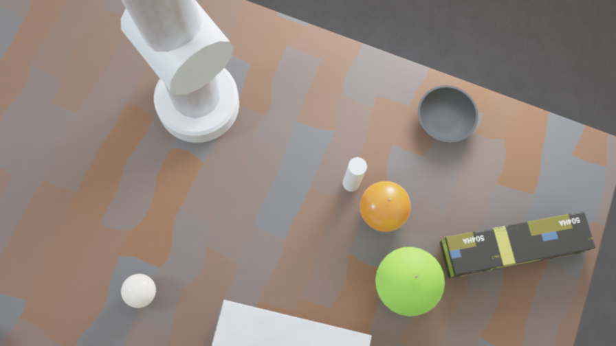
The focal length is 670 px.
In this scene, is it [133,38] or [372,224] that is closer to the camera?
[133,38]

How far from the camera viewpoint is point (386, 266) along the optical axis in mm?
780

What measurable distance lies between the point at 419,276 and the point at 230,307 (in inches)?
8.52

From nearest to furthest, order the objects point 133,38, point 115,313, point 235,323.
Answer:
point 133,38 < point 235,323 < point 115,313

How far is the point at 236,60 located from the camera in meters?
0.909

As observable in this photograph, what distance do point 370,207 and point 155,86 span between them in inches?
13.10

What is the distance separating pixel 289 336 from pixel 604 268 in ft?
3.487

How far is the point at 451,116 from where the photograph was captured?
893mm

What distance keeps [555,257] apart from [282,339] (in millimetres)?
364

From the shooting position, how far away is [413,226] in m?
0.854

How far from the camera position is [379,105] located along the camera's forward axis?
89.8 cm

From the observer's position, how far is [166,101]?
2.791ft

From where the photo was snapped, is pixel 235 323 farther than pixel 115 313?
No

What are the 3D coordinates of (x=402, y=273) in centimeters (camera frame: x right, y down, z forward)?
(10.8, 11.5, 76.3)

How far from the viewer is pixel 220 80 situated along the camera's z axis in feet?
2.827

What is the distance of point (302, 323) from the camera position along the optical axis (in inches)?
29.57

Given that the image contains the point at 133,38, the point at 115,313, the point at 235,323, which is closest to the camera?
the point at 133,38

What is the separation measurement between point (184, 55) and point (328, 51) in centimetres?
30.3

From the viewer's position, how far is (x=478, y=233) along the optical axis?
81.6cm

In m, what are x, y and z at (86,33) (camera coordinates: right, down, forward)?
(-0.302, -0.190, 0.911)

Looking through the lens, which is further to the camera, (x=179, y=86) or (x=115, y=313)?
(x=115, y=313)

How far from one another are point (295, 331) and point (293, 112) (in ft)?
0.965

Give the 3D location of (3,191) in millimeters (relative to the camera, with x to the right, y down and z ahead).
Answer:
(-385, 23, 846)
